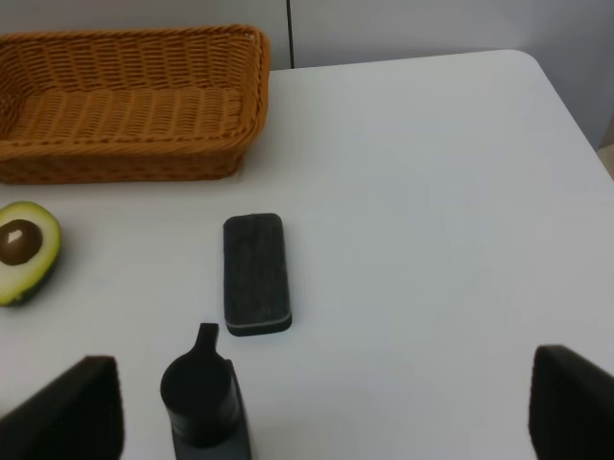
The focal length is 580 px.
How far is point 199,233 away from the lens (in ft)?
1.637

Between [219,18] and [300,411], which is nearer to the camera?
[300,411]

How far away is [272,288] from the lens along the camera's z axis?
43.6 cm

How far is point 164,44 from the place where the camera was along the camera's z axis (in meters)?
0.603

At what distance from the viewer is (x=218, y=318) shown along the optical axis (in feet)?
1.439

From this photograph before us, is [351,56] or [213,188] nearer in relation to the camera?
[213,188]

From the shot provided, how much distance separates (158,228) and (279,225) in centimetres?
10.8

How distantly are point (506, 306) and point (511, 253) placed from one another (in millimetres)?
53

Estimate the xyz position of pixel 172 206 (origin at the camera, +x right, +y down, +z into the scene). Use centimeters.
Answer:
(-12.0, -2.5, 52.2)

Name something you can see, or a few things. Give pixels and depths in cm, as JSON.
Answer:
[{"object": "pump bottle", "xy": [203, 393], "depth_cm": 25.2}]

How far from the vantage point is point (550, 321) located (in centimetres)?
42.4

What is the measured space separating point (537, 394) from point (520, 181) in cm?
44.1

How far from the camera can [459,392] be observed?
391 millimetres

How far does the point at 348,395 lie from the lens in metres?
0.393

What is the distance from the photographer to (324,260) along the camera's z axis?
0.472m

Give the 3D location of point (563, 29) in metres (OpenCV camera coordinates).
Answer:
(0.288, -0.229, 0.652)

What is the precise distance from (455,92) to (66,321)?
440mm

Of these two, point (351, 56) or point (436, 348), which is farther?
point (351, 56)
